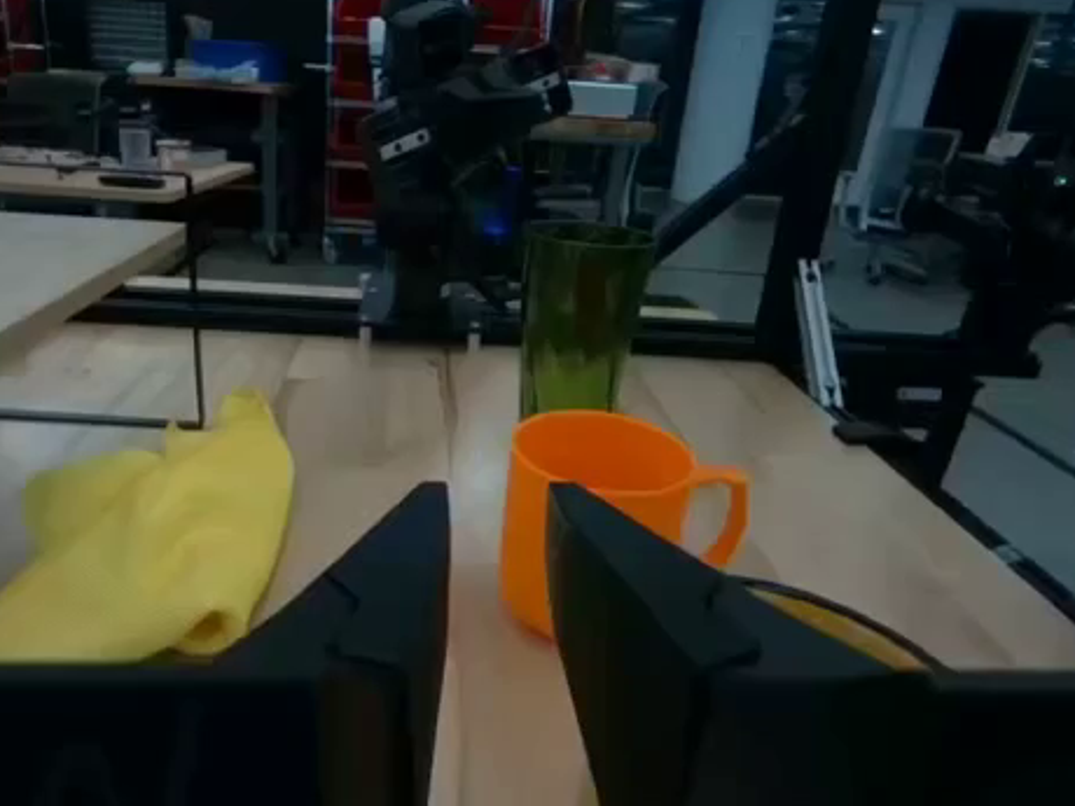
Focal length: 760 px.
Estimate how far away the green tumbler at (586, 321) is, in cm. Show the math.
Real size ≈ 7.7 cm
Opposite edges: (521, 318), (636, 324)
Size in the image = √((636 − 521)² + (324 − 318)²) = 115 px
Depth = focal length × real size ÷ size in the image = 760 × 7.7 ÷ 115 = 50.9 cm
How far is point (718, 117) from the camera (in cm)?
442.7
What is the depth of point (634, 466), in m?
0.390
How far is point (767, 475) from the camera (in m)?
0.541
